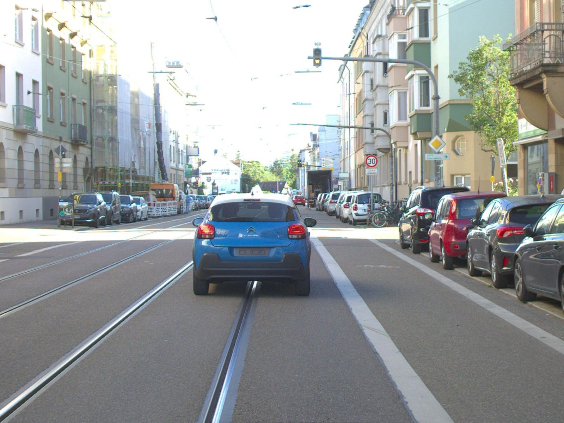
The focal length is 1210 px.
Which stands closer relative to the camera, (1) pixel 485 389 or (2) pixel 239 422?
(2) pixel 239 422

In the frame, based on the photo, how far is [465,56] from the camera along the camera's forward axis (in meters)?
51.8

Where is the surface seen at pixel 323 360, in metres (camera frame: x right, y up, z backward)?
(0.38, -1.35, -10.96)

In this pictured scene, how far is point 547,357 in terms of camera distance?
1150 cm

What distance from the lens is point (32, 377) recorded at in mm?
9856

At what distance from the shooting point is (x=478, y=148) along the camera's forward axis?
172 ft

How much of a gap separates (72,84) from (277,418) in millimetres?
63335

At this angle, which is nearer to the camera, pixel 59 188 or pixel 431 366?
pixel 431 366

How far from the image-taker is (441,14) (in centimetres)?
5814

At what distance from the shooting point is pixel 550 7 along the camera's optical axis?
113 ft

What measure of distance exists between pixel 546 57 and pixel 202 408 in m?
23.4

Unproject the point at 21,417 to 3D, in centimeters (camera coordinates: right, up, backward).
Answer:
(-174, -137, -812)

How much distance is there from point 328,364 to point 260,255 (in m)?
6.00

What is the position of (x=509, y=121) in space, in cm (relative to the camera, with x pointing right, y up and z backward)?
(913, 361, -4830)

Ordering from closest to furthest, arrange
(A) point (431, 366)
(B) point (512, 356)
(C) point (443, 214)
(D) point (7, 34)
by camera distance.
(A) point (431, 366)
(B) point (512, 356)
(C) point (443, 214)
(D) point (7, 34)

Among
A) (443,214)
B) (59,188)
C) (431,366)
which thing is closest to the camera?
(431,366)

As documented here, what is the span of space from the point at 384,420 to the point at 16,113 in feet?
163

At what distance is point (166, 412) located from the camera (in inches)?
325

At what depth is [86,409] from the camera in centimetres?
836

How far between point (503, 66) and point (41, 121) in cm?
2279

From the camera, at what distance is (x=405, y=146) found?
258ft

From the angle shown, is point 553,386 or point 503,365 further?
point 503,365

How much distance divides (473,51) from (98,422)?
4565cm
